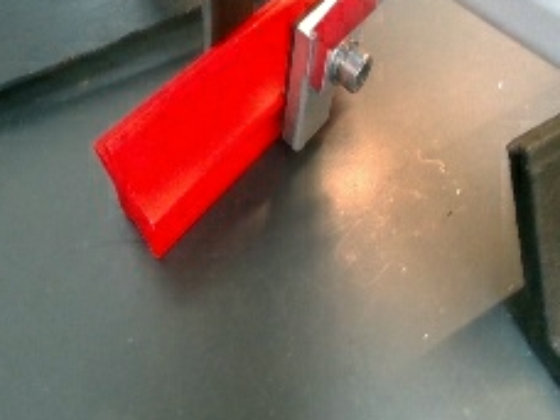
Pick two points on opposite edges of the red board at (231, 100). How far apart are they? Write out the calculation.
Real span ≈ 3.5 cm
Edges: (194, 64), (271, 140)
Apparent span = sqrt((271 - 194)^2 + (140 - 64)^2) = 108 px
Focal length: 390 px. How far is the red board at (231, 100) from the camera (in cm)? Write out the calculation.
Depth = focal length * real span / apparent span = 390 * 3.5 / 108 = 12.6 cm
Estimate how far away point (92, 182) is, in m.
0.143
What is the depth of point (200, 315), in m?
0.115
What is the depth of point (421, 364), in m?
0.105
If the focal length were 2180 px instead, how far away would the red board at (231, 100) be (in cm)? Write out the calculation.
Depth = focal length * real span / apparent span = 2180 * 3.5 / 108 = 70.6 cm
